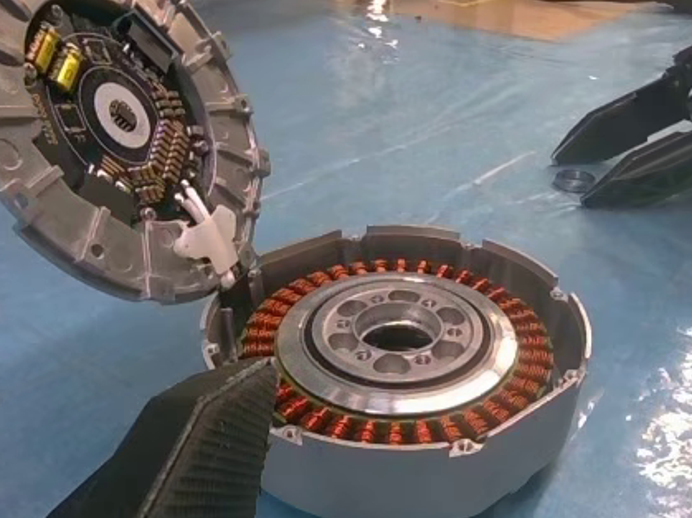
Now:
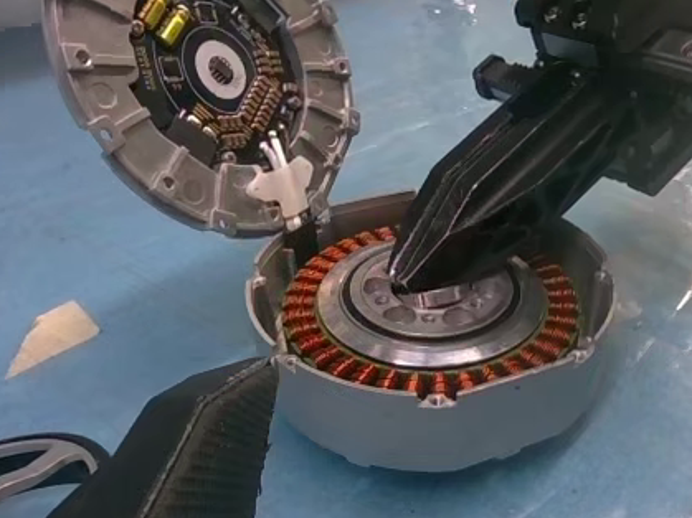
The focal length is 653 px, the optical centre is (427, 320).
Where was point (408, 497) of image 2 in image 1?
out of view
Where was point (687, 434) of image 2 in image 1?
[648, 494]
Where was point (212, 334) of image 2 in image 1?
[125, 400]
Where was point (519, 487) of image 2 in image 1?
out of view
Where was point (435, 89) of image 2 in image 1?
[361, 125]
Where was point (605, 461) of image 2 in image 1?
out of view
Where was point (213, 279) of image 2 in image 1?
[126, 335]
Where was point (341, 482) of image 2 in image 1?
out of view
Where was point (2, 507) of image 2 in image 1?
out of view
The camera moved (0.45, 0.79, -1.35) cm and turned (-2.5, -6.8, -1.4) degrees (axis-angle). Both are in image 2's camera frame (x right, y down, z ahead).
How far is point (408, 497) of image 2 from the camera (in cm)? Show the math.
Same point in image 1: out of view, so can't triangulate
Depth by eye ≈ 14.9 cm
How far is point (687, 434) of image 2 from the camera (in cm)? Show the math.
Same point in image 1: (648, 494)
Lens distortion: small
Corrected for the turn = (648, 494) rotated by (2.5, 6.8, 1.4) degrees = (731, 478)
Disparity in x = 731 − 687 = 44 px
Pixels from centre = 731 − 427 = 304 px
Depth = (focal length × move right − pixels from centre × move ahead) / disparity = (653 × 0.45 − 304 × (-1.35)) / 44 = (293.85 − (-410.4)) / 44 = 704.25 / 44 = 16.0 cm
